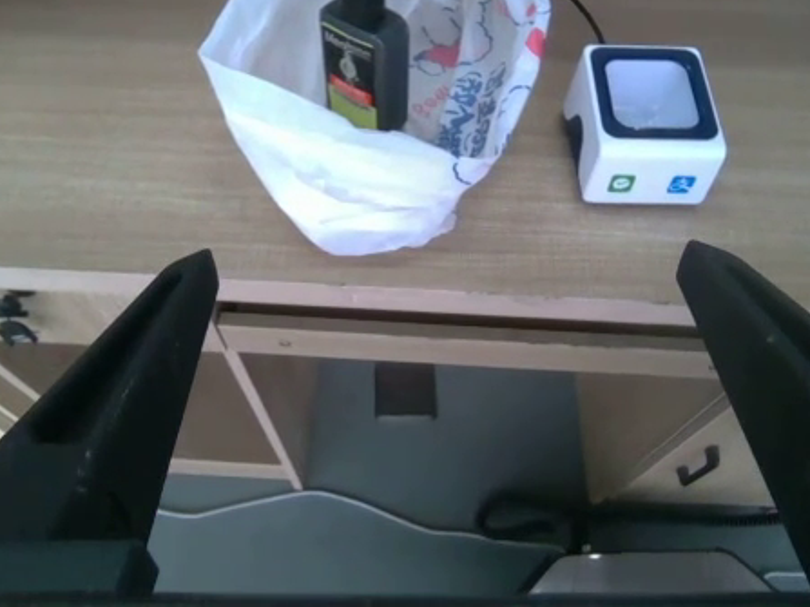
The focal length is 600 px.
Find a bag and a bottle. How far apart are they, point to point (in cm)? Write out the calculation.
Bag: pixel (366, 187), depth: about 38.6 cm
Bottle: pixel (363, 28), depth: about 40.7 cm
Gap in the image plane: about 11.4 cm
Depth gap = 40.7 - 38.6 = 2.1 cm
Total distance = sqrt(gap in the image plane^2 + depth gap^2) = sqrt(11.4^2 + 2.1^2) = 11.6 cm
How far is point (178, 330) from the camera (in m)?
0.108
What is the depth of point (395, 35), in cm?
41.2
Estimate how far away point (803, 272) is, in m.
0.426
